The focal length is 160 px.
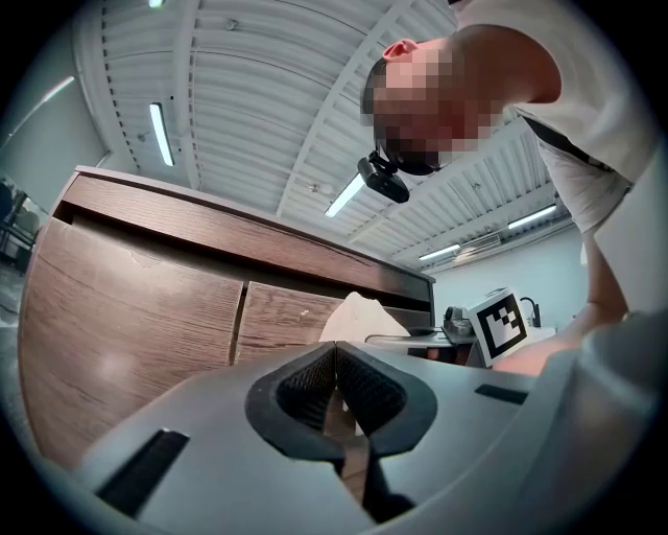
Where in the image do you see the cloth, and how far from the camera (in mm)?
(359,320), 201 mm

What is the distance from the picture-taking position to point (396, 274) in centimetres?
29.9

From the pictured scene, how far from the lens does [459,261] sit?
4.06 m

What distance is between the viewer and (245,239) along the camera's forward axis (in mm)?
180

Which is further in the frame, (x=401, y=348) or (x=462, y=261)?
(x=462, y=261)

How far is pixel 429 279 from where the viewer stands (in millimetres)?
354

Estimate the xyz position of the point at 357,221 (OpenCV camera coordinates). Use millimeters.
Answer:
(532, -1052, 3601)

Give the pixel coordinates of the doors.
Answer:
(137, 312)

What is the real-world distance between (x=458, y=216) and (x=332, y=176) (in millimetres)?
2910

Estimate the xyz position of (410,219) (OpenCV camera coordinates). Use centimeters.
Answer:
(172.2, -103.9, 329.8)

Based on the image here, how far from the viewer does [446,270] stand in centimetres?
459.0

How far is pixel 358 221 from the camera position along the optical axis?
3597 millimetres

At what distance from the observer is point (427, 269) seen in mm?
5081

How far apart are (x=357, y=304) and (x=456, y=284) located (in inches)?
218.19

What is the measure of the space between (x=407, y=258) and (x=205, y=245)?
5.16m

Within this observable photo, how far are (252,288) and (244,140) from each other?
2.83 metres

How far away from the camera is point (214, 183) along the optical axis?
8.377 feet

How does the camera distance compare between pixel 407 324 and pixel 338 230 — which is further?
pixel 338 230

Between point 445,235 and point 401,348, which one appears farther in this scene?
point 445,235
